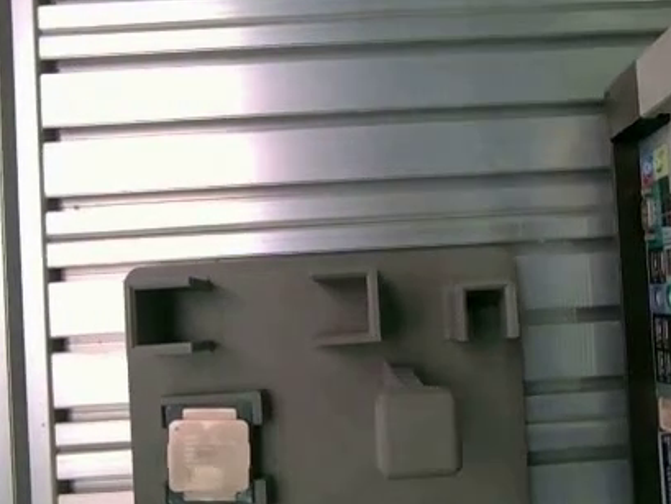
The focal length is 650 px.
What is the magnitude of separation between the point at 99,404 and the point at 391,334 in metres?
0.170

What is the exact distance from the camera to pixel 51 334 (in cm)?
37.7

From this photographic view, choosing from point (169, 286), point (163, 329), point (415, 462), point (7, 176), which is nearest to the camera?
point (415, 462)

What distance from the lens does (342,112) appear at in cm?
37.9

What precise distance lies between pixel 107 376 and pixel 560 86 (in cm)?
30.8

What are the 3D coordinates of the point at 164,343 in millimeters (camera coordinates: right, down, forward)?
(-93, 51, 362)

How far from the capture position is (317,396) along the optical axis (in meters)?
0.359

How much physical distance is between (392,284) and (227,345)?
9.8 cm

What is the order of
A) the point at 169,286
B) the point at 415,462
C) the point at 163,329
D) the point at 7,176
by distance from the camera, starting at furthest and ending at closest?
the point at 7,176, the point at 163,329, the point at 169,286, the point at 415,462

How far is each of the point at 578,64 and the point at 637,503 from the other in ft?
0.820

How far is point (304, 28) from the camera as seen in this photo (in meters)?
0.385

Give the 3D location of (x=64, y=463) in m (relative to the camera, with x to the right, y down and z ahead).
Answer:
(-0.152, 0.119, 0.370)

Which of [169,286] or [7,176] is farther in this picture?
[7,176]

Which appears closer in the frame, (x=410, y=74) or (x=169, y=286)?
(x=169, y=286)

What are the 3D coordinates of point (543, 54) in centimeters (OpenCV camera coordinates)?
(12.1, -11.4, 37.6)

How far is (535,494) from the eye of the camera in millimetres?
353

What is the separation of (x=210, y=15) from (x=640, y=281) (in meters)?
0.285

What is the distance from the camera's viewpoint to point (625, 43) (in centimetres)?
37.4

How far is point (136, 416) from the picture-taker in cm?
36.3

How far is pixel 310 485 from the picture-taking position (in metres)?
0.355

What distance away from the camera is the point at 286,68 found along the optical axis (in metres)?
0.383

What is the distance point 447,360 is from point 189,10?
249 millimetres
